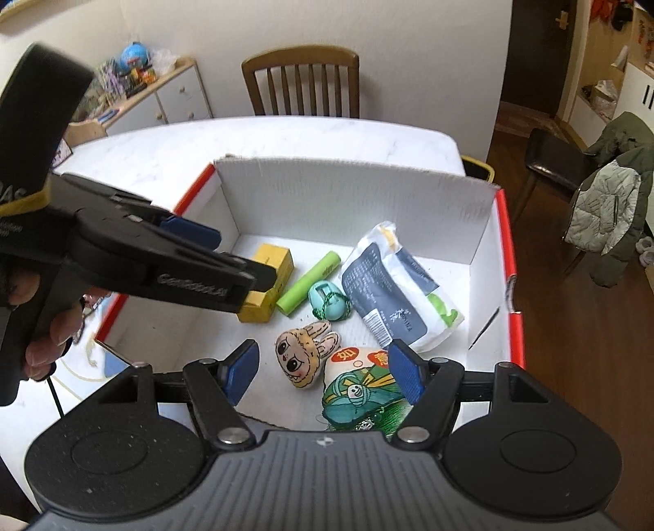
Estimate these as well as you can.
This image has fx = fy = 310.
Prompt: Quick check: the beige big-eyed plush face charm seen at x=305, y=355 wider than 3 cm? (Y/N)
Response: Y.

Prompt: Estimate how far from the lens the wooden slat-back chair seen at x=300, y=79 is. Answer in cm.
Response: 99.7 cm.

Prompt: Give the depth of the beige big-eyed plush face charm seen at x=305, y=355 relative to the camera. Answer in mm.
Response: 237 mm.

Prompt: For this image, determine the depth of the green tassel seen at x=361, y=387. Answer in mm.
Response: 200 mm.

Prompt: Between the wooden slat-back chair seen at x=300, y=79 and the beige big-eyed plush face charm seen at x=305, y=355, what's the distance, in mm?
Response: 1109 mm.

